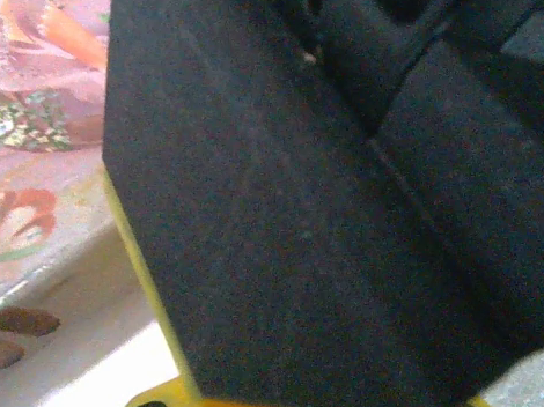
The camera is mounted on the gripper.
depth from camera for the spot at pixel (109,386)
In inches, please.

5.8

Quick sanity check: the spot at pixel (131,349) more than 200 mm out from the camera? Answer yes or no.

No

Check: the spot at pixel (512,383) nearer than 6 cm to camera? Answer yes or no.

No

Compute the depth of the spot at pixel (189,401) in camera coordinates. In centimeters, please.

6.7

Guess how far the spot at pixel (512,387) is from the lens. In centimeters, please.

13.4

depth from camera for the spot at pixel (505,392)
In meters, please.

0.133

